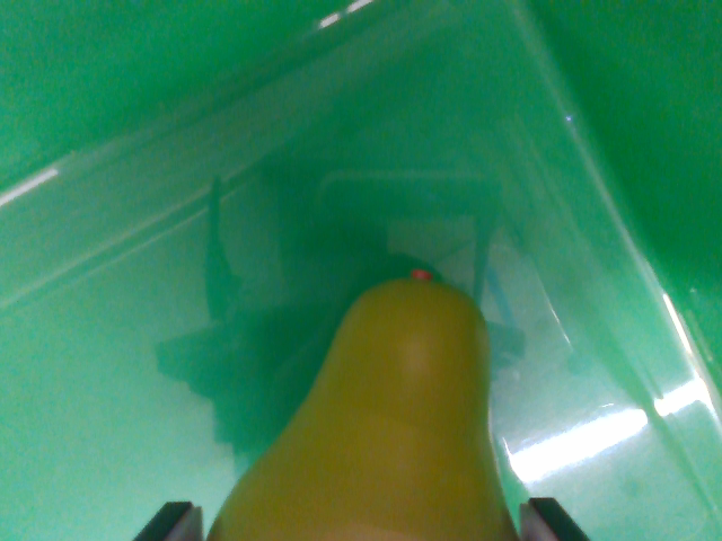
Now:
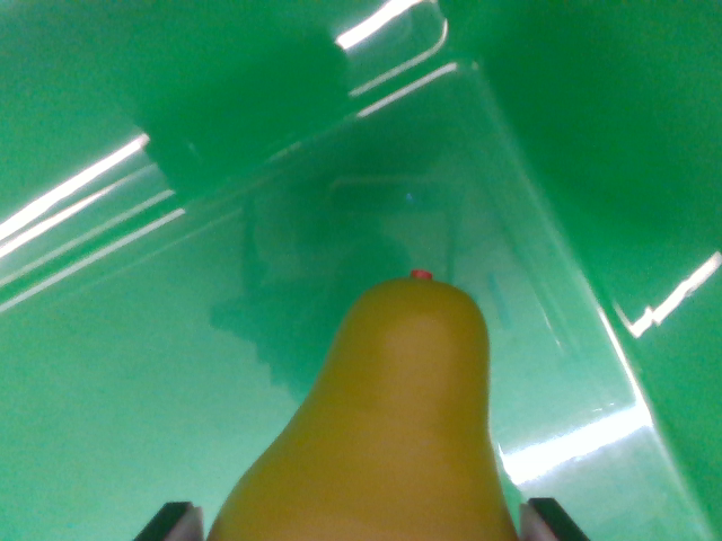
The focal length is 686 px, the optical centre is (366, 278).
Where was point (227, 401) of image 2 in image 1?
[165, 407]
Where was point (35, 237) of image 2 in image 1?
out of view
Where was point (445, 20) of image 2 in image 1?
out of view
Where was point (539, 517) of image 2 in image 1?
on the gripper
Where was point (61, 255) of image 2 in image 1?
out of view
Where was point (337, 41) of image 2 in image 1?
out of view
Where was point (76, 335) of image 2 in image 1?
out of view
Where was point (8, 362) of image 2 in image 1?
out of view
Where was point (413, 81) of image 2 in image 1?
out of view
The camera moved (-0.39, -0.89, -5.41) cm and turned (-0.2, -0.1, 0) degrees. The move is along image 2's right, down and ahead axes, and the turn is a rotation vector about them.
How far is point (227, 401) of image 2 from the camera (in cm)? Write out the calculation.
In image 1: (165, 407)
Lens distortion: small
With the camera's turn undone = (165, 407) rotated by (0.2, 0.1, 0) degrees = (166, 404)
Shift in x = 166 - 227 = -61 px
Pixels from centre = 166 - 366 = -200 px
Depth = (focal length · move right - pixels from centre · move ahead) / shift = (686 · (-0.39) - (-200) · (-5.41)) / (-61) = (-267.54 - 1082) / (-61) = -1349.54 / (-61) = 22.1 cm
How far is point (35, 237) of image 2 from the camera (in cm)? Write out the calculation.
In image 1: out of view, so can't triangulate
Estimated depth ≈ 21.2 cm
